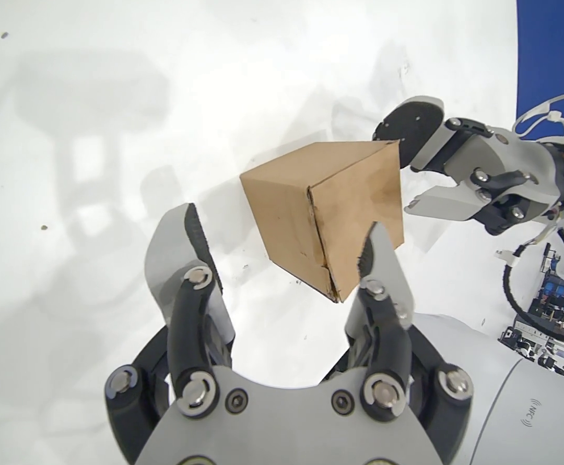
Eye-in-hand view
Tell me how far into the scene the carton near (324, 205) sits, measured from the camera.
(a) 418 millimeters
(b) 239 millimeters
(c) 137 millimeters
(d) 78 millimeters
c
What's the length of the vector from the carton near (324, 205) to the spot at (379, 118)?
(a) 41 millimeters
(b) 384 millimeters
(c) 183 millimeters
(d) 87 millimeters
c
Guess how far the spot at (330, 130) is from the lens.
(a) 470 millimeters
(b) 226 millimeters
b
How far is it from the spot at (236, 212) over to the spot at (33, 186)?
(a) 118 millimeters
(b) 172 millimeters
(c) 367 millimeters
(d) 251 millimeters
a
